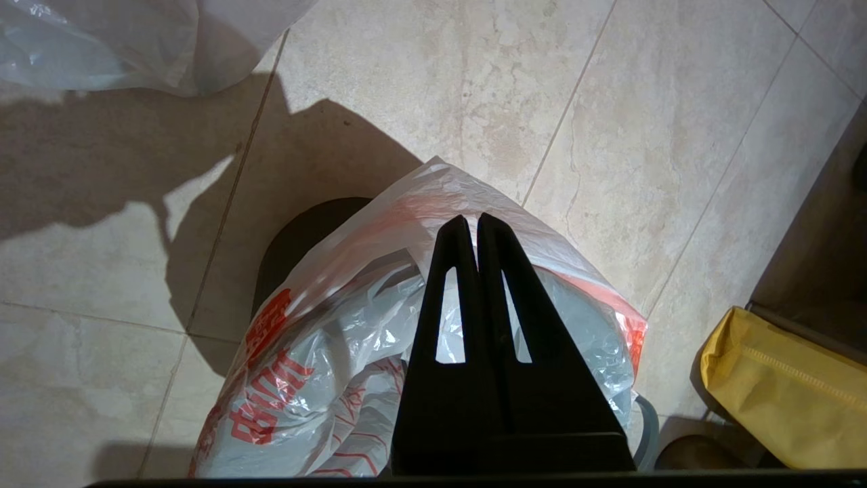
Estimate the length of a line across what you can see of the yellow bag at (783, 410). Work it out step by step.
Real size ≈ 16.7 cm
Edge pixels: (766, 447), (814, 345)
Apparent size = √((814 - 766)² + (447 - 345)²) = 113 px
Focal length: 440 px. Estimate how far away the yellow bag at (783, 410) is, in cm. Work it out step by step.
Distance from the camera = focal length · real size / apparent size = 440 · 16.7 / 113 = 65.0 cm
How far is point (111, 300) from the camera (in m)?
0.406
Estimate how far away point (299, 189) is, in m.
0.433
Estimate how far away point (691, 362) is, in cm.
73.6
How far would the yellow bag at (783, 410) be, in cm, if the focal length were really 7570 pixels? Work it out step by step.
Distance from the camera = focal length · real size / apparent size = 7570 · 16.7 / 113 = 1118.8 cm
